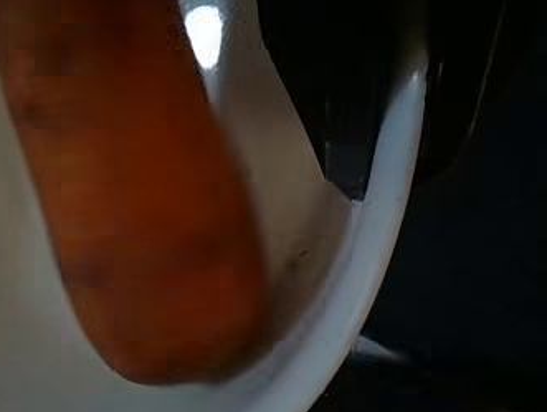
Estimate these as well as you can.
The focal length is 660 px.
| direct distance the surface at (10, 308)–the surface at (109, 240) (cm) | 6 |
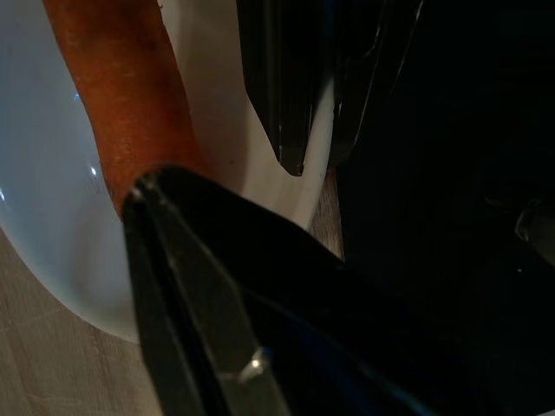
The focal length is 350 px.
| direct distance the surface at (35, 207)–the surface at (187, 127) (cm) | 9 |
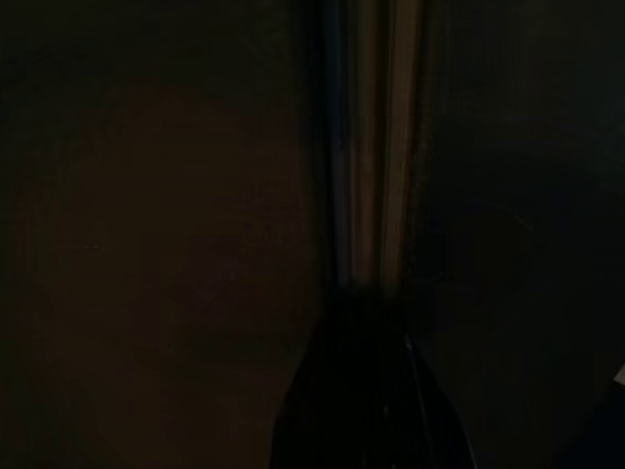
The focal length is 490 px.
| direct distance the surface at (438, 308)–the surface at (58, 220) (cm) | 7 |
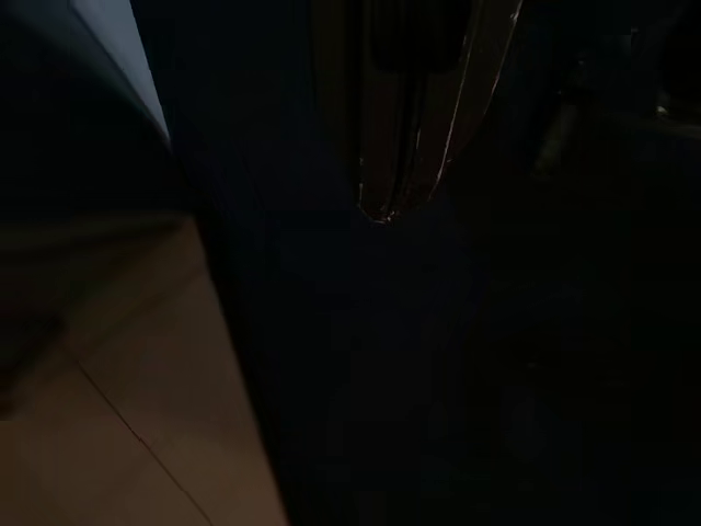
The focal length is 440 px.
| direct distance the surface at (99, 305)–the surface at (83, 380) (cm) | 19 |
